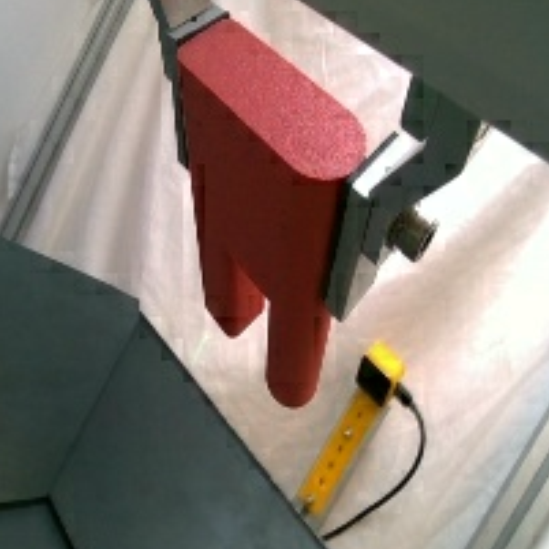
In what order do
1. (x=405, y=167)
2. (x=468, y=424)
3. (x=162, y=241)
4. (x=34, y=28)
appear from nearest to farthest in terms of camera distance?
1. (x=405, y=167)
2. (x=468, y=424)
3. (x=162, y=241)
4. (x=34, y=28)

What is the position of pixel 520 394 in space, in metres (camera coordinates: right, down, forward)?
(0.285, 0.105, 0.513)

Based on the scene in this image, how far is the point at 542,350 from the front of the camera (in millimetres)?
517

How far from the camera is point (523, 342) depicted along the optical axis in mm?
527

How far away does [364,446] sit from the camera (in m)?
0.57

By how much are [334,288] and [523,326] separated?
0.50 m

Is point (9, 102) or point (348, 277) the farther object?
point (9, 102)

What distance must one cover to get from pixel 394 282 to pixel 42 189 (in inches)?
29.89

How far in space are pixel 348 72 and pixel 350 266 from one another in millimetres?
665

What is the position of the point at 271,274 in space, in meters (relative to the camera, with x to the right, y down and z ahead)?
(-0.001, 0.000, 0.129)

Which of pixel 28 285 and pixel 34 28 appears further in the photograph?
pixel 34 28

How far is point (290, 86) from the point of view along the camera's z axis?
4.61 inches

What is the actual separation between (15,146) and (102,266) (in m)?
0.34

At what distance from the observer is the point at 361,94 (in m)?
0.70

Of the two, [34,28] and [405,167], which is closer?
[405,167]

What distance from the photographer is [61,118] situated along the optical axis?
91.3 centimetres

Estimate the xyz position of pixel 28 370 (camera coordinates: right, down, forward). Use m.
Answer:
(-0.269, 0.078, 0.444)

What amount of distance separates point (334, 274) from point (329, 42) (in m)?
0.70

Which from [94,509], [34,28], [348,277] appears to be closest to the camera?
[348,277]

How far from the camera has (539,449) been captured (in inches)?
18.07

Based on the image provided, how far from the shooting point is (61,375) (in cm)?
48.3

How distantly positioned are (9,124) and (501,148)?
928mm

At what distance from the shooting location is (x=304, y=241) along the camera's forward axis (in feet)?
0.37
